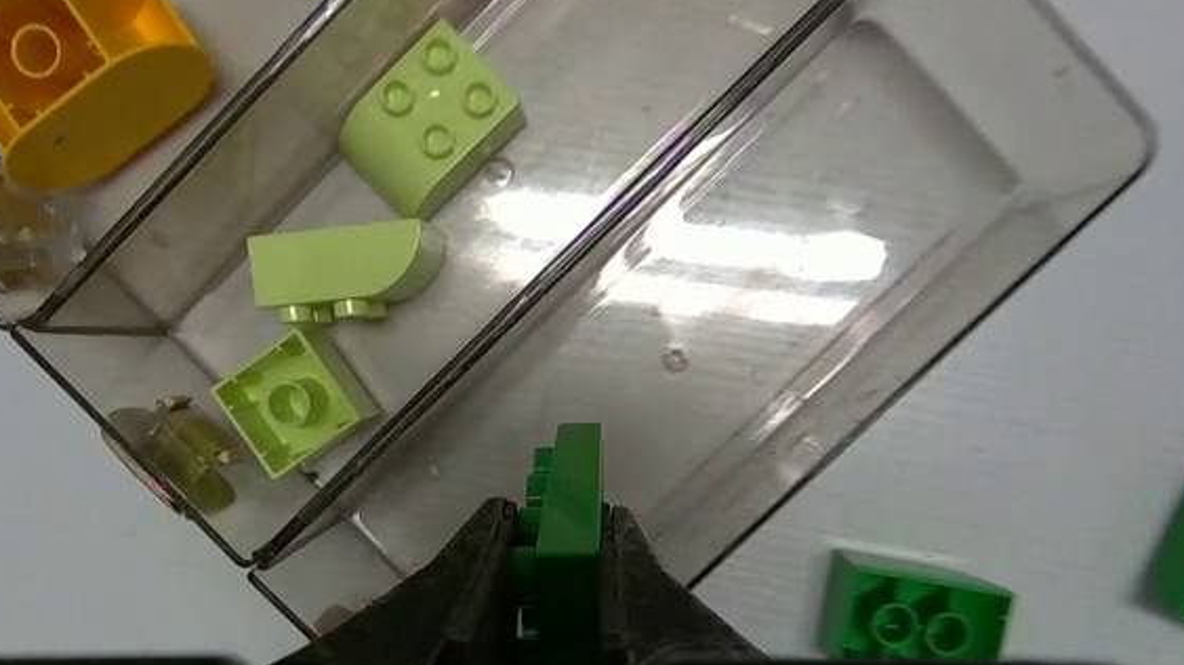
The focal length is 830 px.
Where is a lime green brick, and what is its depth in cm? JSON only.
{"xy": [329, 274], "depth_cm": 22.1}
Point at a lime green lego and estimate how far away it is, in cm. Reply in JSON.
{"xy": [442, 112], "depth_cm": 22.8}
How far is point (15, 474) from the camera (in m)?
0.266
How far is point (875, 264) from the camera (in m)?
0.249
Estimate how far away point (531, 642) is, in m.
0.127
